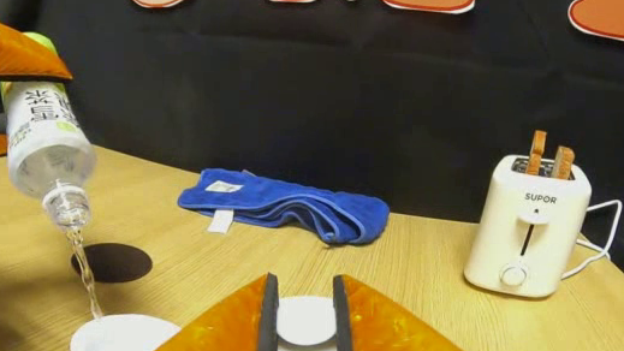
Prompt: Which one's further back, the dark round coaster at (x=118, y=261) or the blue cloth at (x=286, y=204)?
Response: the blue cloth

